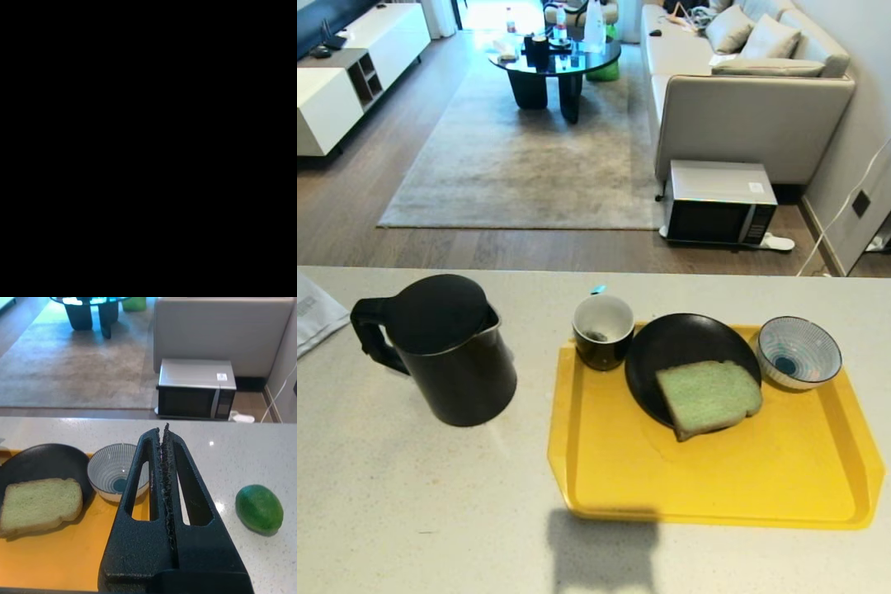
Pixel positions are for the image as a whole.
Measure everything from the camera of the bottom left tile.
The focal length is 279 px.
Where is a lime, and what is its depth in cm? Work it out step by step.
Position in the image: (259, 509)
Endpoints: (245, 526), (273, 493)
Apparent span = sqrt((273 - 245)^2 + (526 - 493)^2) = 43 px
Real span ≈ 6.8 cm
Distance from the camera = focal length * real span / apparent span = 279 * 6.8 / 43 = 44.1 cm
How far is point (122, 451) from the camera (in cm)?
52.2
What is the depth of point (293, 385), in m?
1.699
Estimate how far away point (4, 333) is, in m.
3.111
